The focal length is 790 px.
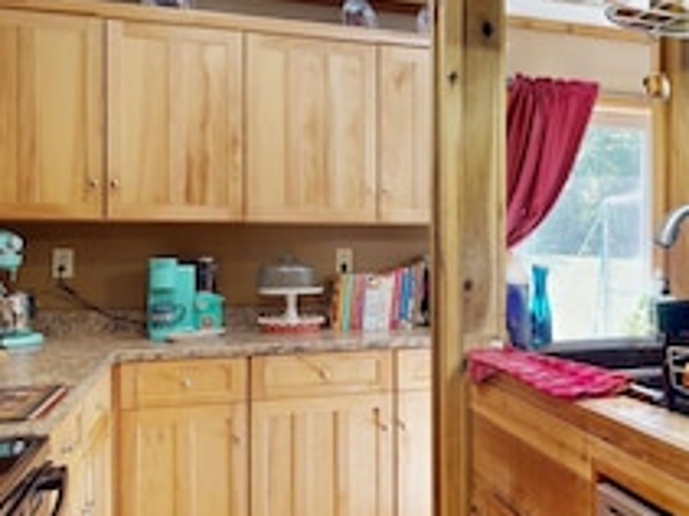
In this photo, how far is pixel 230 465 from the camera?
3088 millimetres

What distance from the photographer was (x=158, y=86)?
3325 millimetres

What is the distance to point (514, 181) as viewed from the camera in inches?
150

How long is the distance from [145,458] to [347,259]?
1.24 m

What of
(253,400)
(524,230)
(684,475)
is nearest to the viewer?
(684,475)

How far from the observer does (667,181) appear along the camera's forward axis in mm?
2570

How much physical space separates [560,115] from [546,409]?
97.6 inches

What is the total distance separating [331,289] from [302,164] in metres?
0.61

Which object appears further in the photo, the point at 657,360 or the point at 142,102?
the point at 142,102

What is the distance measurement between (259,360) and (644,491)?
2.01 metres

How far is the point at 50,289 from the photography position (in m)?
3.60

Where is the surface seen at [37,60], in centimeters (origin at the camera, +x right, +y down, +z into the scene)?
(-109, -74, 327)

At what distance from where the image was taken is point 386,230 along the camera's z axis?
3798 mm

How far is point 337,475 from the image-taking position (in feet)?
10.3

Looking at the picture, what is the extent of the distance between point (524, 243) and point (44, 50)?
2.24 meters

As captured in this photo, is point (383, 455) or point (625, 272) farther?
point (625, 272)

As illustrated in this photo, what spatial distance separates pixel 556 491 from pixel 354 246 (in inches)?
90.0

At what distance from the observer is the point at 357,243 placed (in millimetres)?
3782

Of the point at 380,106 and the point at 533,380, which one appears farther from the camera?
the point at 380,106

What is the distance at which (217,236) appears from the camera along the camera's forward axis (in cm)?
369

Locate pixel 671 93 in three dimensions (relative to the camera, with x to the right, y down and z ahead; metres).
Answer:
(1.13, -0.57, 2.53)

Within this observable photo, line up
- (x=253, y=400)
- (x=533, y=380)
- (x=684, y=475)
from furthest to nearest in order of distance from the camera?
(x=253, y=400)
(x=533, y=380)
(x=684, y=475)

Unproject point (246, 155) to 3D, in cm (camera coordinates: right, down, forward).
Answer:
(-35, -42, 339)
